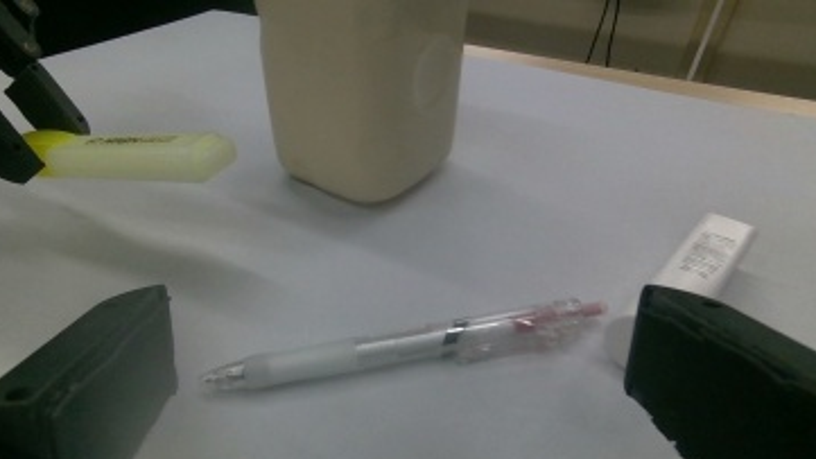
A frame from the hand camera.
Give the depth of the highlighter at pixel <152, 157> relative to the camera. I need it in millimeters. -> approx. 188 mm
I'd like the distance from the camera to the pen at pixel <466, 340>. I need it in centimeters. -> approx. 17.5 cm
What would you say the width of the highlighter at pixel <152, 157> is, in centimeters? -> approx. 1.8 cm
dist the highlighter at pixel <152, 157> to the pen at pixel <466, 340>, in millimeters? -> approx. 137 mm
